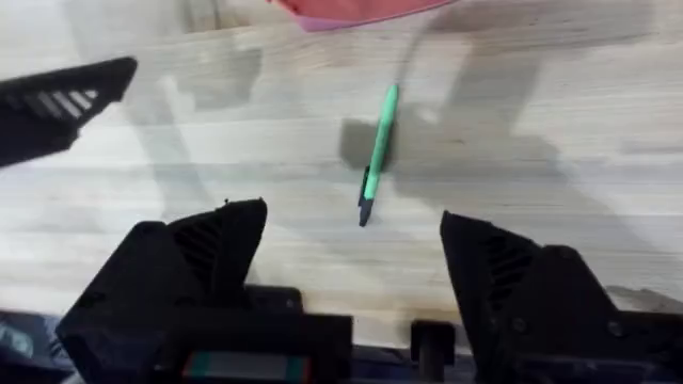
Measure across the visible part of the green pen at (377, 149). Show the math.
True span ~ 14.5 cm
Opposite edges: (359, 224), (394, 85)
Span in the image = sqrt((394 - 359)**2 + (224 - 85)**2) = 143 px
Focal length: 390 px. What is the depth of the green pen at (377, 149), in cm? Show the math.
Depth = focal length * true span / span in the image = 390 * 14.5 / 143 = 39.5 cm
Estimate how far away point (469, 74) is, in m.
0.339
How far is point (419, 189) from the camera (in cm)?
38.5
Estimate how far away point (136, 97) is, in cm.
41.8
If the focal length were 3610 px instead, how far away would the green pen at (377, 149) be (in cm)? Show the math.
Depth = focal length * true span / span in the image = 3610 * 14.5 / 143 = 366.0 cm
